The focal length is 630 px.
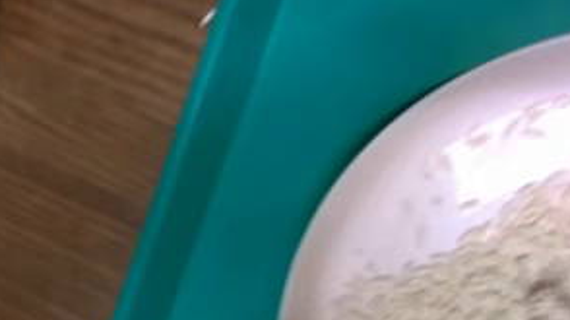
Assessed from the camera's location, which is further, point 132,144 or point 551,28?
point 132,144

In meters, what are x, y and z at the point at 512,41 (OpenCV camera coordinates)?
(0.066, -0.034, 0.205)

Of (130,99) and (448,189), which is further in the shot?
(130,99)

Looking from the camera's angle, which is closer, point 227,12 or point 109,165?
point 227,12

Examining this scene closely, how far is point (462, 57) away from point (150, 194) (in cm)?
11.1

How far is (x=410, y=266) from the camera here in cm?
20.0

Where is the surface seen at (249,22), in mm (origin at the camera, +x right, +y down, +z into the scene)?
(-13, -44, 209)

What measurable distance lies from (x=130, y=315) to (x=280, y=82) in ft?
0.312

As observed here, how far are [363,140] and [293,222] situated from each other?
0.114 feet

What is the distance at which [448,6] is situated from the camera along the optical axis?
20.7cm

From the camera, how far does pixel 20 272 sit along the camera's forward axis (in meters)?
0.232

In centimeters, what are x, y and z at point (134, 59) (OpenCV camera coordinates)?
(-5.4, -3.6, 22.4)

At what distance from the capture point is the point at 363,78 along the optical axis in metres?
0.211

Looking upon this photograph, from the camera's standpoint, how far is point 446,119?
197mm

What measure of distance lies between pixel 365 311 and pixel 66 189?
0.382 feet

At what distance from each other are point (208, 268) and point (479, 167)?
0.304 ft

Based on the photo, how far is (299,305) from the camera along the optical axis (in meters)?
0.202

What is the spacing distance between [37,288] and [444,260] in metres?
0.148

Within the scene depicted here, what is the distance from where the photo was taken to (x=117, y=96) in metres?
0.225

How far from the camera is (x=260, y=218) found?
0.712 ft

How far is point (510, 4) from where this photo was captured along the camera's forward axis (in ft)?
0.672
